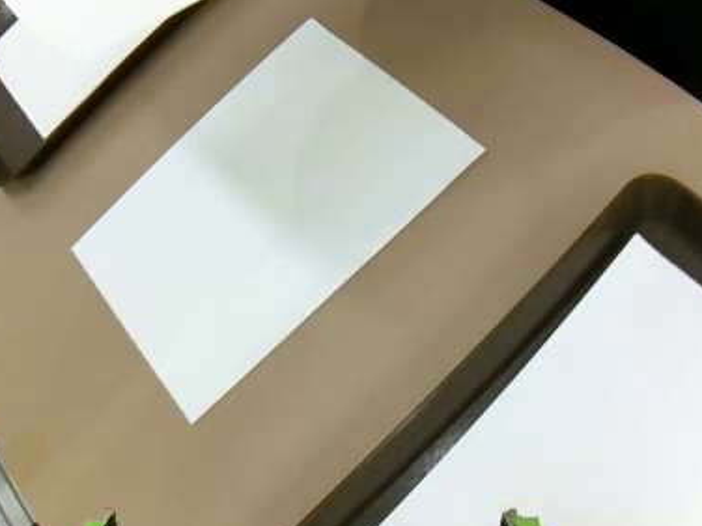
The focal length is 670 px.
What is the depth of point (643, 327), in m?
0.397
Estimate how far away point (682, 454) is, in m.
0.369
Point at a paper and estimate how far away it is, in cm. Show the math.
Pixel: (314, 163)
Edges: (128, 334), (397, 84)
Size in the image = √((397 − 128)² + (334 − 84)²) = 367 px
True size ≈ 29.4 cm
Distance = focal length × true size / size in the image = 670 × 29.4 / 367 = 53.7 cm
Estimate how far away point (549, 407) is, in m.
0.405
